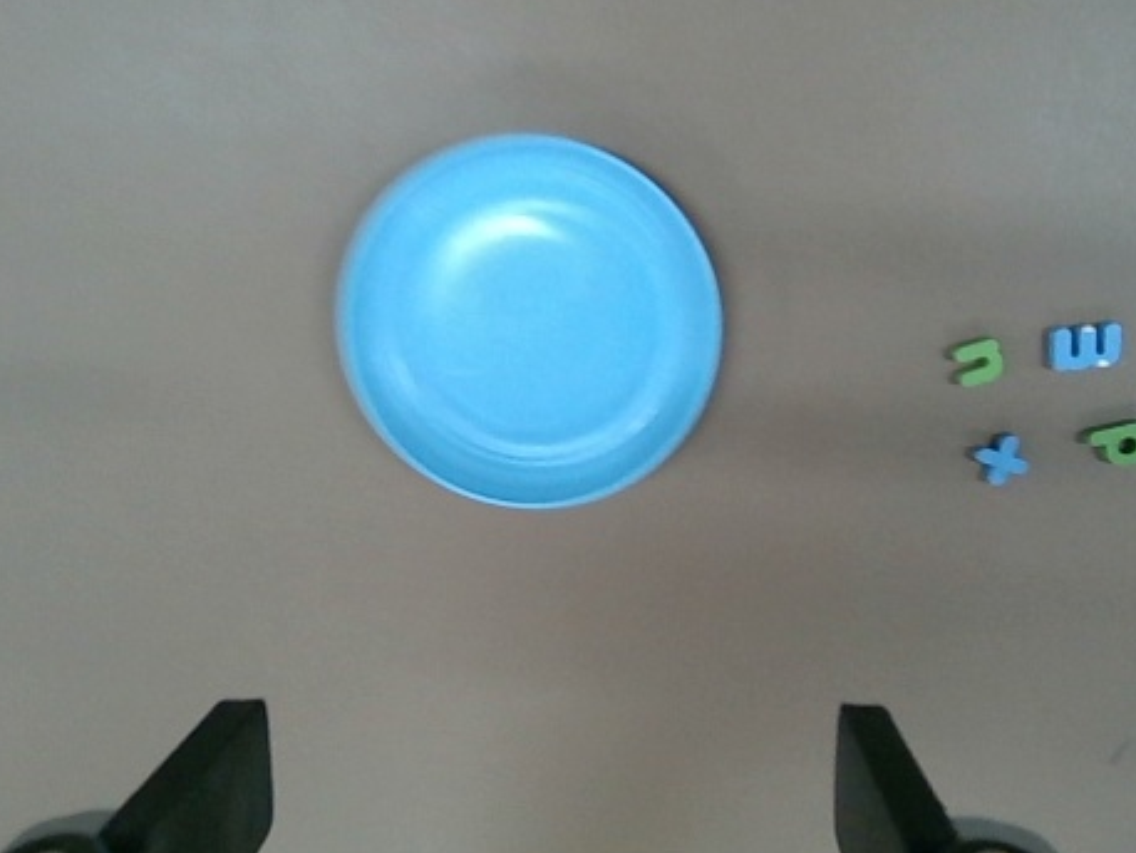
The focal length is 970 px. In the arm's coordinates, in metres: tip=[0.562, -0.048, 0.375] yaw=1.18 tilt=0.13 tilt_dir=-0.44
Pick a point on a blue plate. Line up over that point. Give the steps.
Blue plate: pixel (532, 298)
Where the gripper would land: (598, 361)
Error right in the image ~ -0.035 m
Error up in the image ~ 0.035 m
Image right, in the arm's axes = (cos(yaw), sin(yaw)) = (cos(1.18), sin(1.18)) = (0.381, 0.925)
Image up, in the arm's axes = (-sin(yaw), cos(yaw)) = (-0.925, 0.381)
Move = error right * image right + error up * image up = -0.035 * (0.381, 0.925) + 0.035 * (-0.925, 0.381) = (-0.046, -0.019) m
Target = tip + move = (0.562, -0.048) + (-0.046, -0.019) = (0.516, -0.067) m
Distance to move = sqrt((-0.046)**2 + (-0.019)**2) = 0.050 m
Lined up before moving (within 0.02 m)? 0.050 >= 0.02, so no
